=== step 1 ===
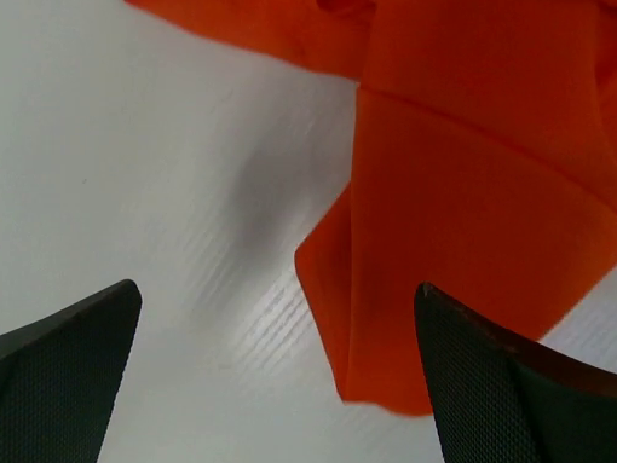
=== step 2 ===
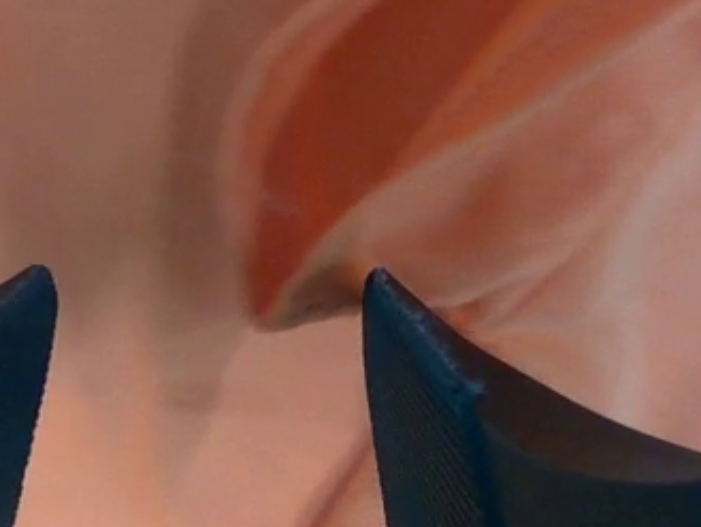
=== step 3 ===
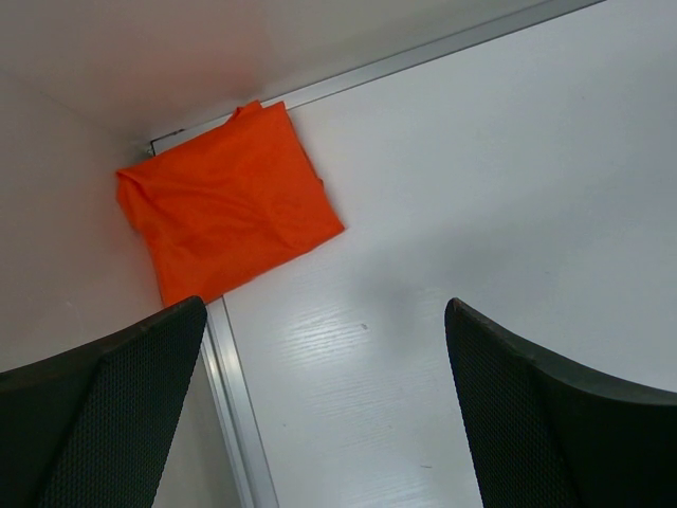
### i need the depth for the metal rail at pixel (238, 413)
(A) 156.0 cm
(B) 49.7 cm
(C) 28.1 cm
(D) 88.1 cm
(B)

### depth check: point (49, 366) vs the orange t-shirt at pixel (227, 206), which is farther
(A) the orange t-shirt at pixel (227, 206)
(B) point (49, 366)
(A)

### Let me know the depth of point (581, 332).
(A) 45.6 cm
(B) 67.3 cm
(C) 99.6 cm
(A)

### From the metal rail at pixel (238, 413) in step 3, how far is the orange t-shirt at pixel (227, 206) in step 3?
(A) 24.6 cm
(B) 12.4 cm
(A)

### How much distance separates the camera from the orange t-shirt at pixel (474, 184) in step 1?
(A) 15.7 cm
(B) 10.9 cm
(A)

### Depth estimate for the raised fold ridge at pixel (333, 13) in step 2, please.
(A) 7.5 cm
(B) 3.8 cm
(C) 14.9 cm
(C)

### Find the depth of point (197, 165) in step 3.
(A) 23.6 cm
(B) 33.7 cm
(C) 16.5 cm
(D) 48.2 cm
(D)

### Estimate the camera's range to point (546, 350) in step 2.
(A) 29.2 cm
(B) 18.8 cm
(B)

